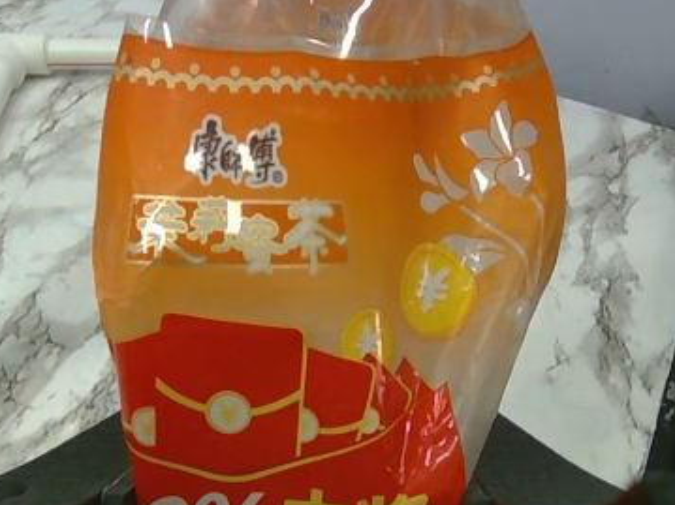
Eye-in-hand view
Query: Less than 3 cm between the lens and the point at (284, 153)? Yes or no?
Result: No
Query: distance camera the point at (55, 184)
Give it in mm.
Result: About 523 mm
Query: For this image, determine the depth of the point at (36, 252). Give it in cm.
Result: About 47 cm
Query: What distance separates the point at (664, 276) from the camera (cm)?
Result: About 49 cm
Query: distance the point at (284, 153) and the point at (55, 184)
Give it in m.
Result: About 0.49 m
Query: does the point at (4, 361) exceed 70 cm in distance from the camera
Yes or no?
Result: No
